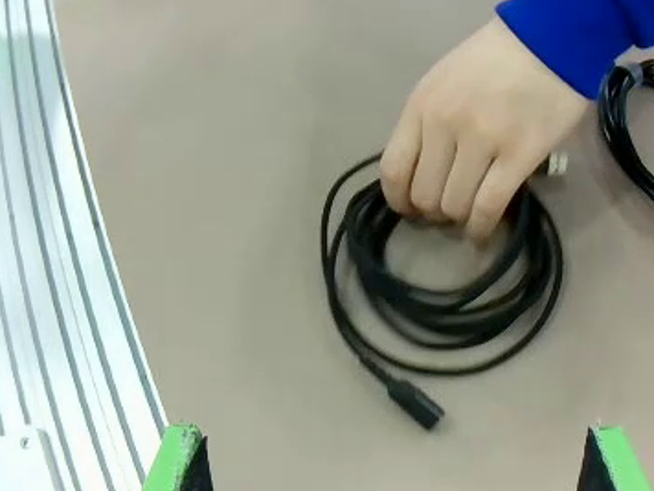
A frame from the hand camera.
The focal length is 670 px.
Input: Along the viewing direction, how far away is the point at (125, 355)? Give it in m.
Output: approx. 0.558 m
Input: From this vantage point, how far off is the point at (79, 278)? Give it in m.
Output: approx. 0.600 m
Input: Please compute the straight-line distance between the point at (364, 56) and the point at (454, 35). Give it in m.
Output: approx. 0.071 m
